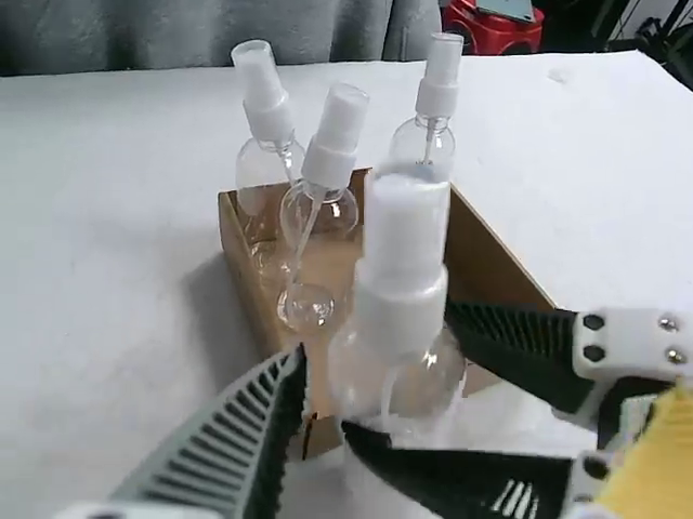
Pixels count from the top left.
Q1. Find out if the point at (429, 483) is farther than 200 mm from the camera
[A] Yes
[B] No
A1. B

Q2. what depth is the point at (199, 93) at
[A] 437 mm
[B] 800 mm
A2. A

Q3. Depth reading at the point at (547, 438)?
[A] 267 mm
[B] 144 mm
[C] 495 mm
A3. A

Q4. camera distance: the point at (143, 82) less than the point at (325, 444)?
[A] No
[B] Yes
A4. A

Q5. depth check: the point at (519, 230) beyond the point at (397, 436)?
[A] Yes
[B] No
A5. A

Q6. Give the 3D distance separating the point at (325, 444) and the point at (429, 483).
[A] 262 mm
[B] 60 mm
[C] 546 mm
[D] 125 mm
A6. D

